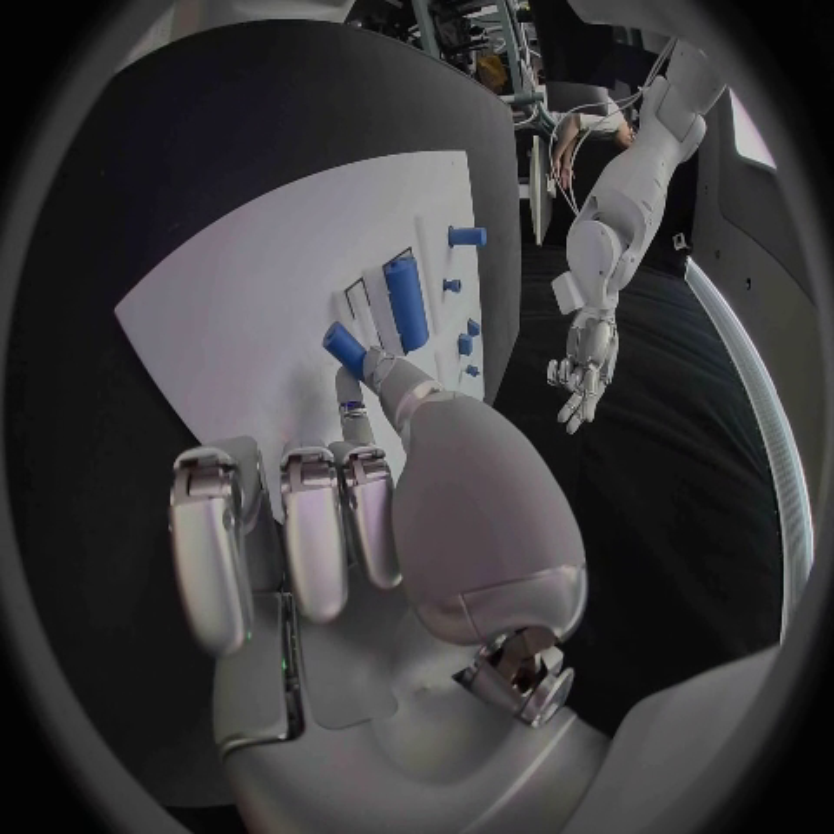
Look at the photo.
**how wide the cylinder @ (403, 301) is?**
about 25mm

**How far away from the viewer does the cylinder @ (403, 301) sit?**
about 174mm

